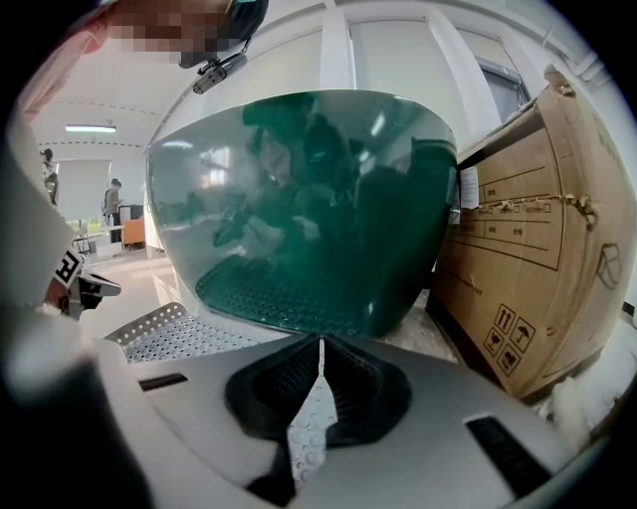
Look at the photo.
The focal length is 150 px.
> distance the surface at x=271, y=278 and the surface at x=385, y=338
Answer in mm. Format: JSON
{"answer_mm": 348}
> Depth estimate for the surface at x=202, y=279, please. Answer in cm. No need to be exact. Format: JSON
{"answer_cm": 40}
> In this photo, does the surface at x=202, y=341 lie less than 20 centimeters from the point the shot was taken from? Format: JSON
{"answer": false}
